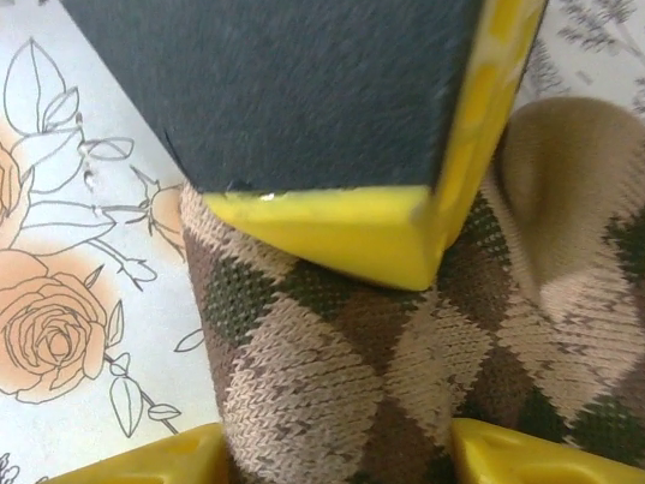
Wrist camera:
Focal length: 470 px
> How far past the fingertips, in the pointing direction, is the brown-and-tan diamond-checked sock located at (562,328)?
1.0 centimetres
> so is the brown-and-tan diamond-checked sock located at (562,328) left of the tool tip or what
No
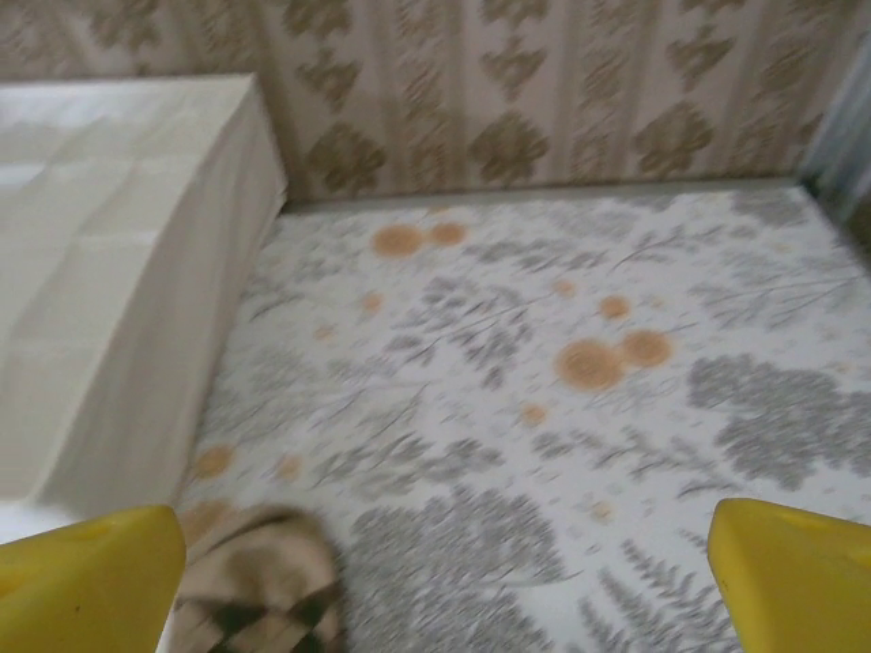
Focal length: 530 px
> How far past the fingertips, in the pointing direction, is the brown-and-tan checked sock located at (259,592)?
10.1 centimetres
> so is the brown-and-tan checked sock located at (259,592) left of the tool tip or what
Yes
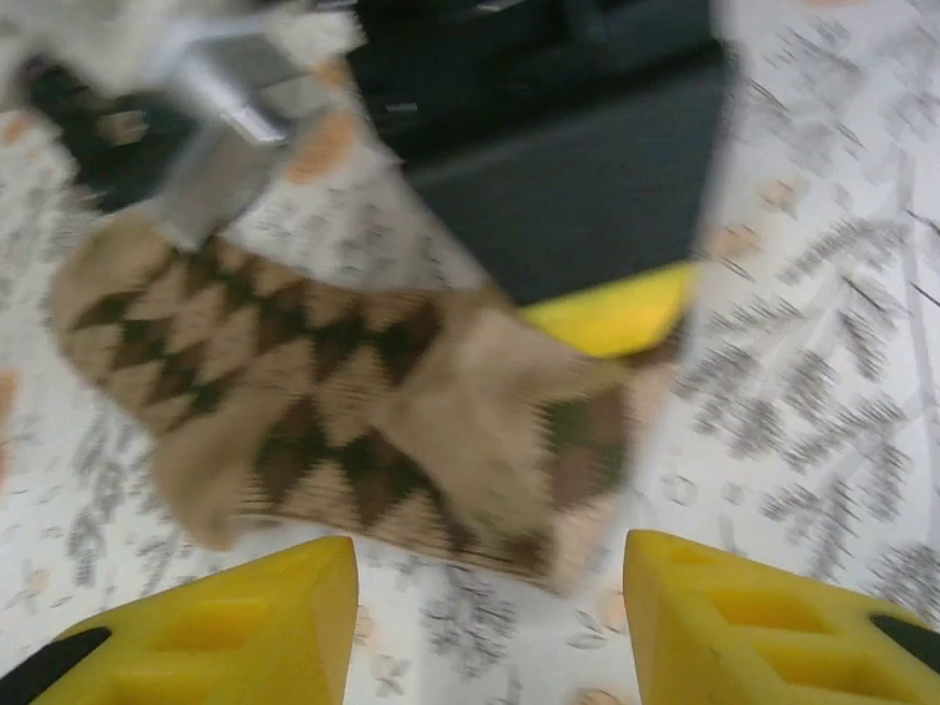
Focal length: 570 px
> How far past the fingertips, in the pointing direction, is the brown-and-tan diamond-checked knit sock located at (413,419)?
6.6 centimetres
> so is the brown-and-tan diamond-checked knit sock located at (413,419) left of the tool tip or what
Yes
